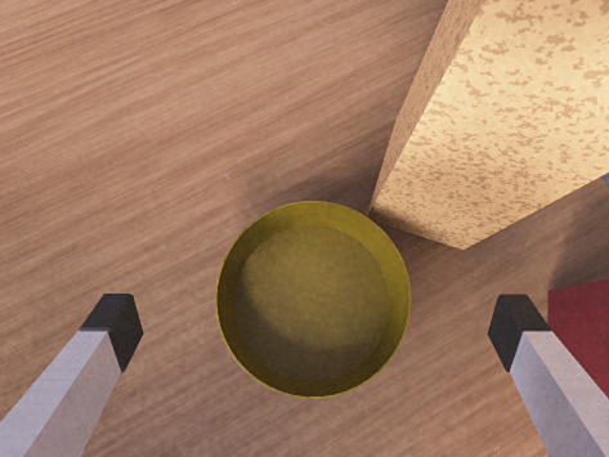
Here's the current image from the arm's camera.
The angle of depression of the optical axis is 75°.
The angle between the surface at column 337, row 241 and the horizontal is 0°.
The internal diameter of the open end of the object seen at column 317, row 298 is 0.088 m.
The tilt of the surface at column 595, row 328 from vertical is 0°.
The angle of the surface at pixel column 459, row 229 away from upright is 0°.
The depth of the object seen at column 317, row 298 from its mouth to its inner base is 0.030 m.
